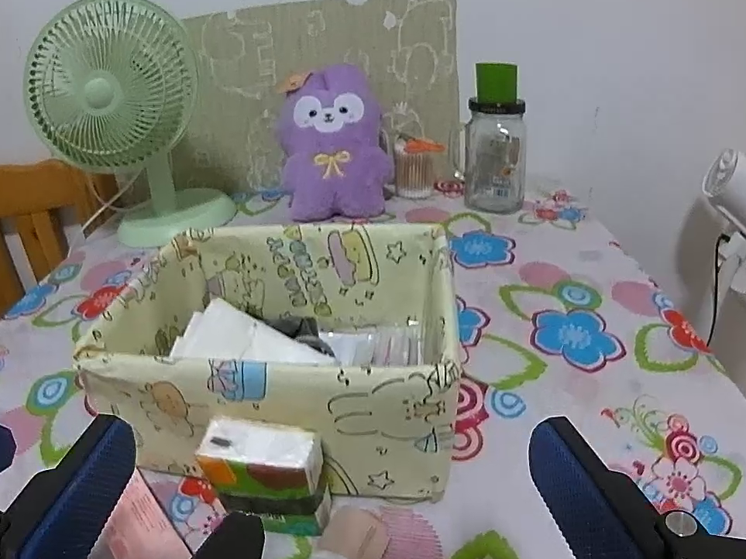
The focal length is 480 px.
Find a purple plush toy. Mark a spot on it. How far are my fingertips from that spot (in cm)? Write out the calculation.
Where the fingertips would meet: at (334, 415), depth ≈ 12.9 cm
Purple plush toy: at (331, 145), depth ≈ 56.8 cm
Ahead = object depth - fingertip depth = 56.8 - 12.9 = 43.9 cm
Right of the fingertips ≈ 0.0 cm
Down from the fingertips ≈ -20.6 cm
Straight-line distance = sqrt(ahead^2 + right^2 + down^2) = sqrt(43.9^2 + 0.0^2 + (-20.6)^2) = 48.5 cm
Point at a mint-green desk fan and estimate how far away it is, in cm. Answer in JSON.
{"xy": [111, 95], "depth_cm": 44.4}
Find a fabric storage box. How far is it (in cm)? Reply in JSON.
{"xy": [273, 413], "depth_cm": 21.2}
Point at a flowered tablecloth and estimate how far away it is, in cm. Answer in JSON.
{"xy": [568, 335], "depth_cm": 34.9}
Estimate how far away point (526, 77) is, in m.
0.611
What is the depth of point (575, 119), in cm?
63.2
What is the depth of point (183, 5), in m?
0.590
